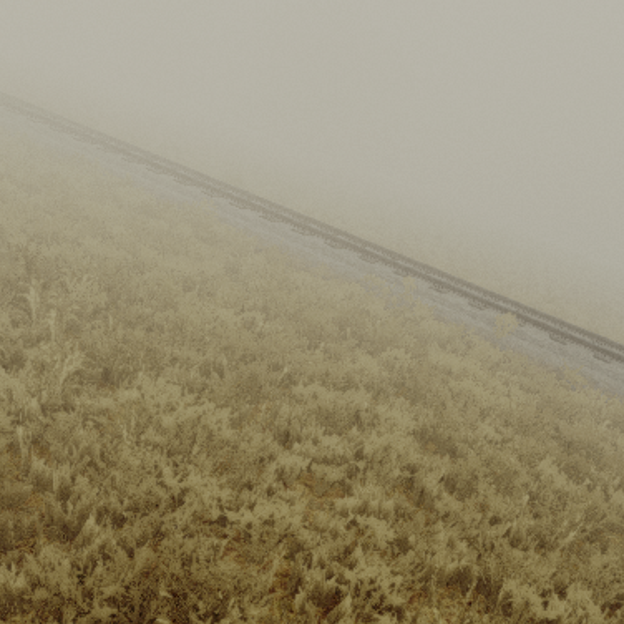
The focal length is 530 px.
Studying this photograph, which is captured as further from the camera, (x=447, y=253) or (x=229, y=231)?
(x=447, y=253)

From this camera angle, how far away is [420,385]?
8417mm

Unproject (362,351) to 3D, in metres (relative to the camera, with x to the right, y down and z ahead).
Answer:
(0.87, 0.66, 8.76)

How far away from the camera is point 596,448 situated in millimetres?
7726

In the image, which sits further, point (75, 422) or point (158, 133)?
point (158, 133)

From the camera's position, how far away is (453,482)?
19.7ft

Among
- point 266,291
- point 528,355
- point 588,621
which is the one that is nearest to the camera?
point 588,621

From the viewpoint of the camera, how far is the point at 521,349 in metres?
11.4

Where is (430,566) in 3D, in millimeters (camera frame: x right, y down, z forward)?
(1052, 2244, 4420)

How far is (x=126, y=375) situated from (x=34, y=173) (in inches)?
369

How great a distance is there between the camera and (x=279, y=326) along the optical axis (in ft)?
28.2

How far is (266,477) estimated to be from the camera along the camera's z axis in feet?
16.7

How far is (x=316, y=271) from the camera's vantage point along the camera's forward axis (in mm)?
12864

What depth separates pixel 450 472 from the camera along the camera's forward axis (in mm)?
5891

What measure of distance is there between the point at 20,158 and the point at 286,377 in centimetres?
1097

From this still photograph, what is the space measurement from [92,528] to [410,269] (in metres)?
11.6

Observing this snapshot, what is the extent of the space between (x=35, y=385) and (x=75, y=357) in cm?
48

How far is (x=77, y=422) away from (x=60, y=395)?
292 millimetres

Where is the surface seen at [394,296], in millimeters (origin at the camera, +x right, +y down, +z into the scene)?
(1914, -337, 12008)

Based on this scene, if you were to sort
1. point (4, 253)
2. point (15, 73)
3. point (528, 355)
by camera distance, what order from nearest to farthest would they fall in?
point (4, 253) < point (528, 355) < point (15, 73)
